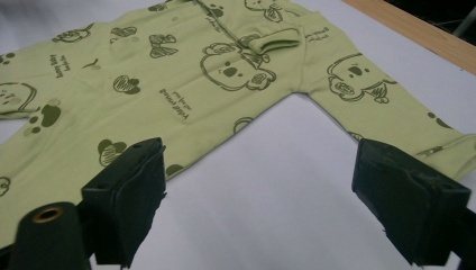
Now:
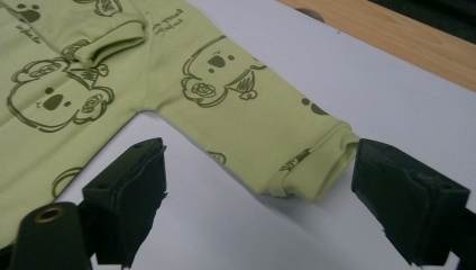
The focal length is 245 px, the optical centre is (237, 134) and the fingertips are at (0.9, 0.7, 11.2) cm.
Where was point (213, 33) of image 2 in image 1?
[352, 49]
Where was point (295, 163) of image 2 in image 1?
[431, 152]
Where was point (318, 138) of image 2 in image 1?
[446, 142]
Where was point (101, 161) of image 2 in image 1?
[266, 118]
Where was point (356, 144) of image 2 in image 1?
out of view
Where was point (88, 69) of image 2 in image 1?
[255, 55]
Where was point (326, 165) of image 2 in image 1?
[462, 158]
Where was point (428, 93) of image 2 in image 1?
out of view
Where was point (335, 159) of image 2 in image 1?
[470, 156]
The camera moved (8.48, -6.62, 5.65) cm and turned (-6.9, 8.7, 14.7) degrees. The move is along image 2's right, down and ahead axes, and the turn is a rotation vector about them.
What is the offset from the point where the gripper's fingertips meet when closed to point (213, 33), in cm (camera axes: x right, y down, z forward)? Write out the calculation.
In image 1: (352, 49)
Lens distortion: small
Without the rotation = (352, 49) rotated by (6.9, -8.7, -14.7) degrees = (286, -2)
Parallax in x = 286 - 213 = 73 px
Pixels from centre = 286 - 237 = 49 px
Depth = (focal length × move right - pixels from centre × move ahead) / parallax = (245 × 8.48 - 49 × 5.65) / 73 = (2077.6 - 276.85) / 73 = 1800.75 / 73 = 24.7 cm
Right of the camera = (x - centre x) × depth / focal length = (213 - 237) × 24.7 / 245 = -2.4 cm
Down from the camera = (y - centre y) × depth / focal length = (33 - 134) × 24.7 / 245 = -10.2 cm
Offset = (right, down, depth) - fingertips = (-2.4, -10.2, 24.7) - (0.9, 0.7, 11.2) = (-3.3, -10.9, 13.5) cm
Would closing now pinch that exact spot? no
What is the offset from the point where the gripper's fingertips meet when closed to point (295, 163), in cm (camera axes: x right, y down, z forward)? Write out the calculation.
In image 1: (431, 152)
Lens distortion: small
Without the rotation = (431, 152) rotated by (6.9, -8.7, -14.7) degrees = (373, 81)
Parallax in y = 81 - 163 = -82 px
Pixels from centre = 81 - 134 = -53 px
Depth = (focal length × move down - pixels from centre × move ahead) / parallax = (245 × (-6.62) - (-53) × 5.65) / (-82) = (-1621.9 - (-299.45)) / (-82) = -1322.45 / (-82) = 16.1 cm
Right of the camera = (x - centre x) × depth / focal length = (295 - 237) × 16.1 / 245 = 3.8 cm
Down from the camera = (y - centre y) × depth / focal length = (163 - 134) × 16.1 / 245 = 1.9 cm
Offset = (right, down, depth) - fingertips = (3.8, 1.9, 16.1) - (0.9, 0.7, 11.2) = (2.9, 1.2, 4.9) cm
Would closing now pinch that exact spot? no
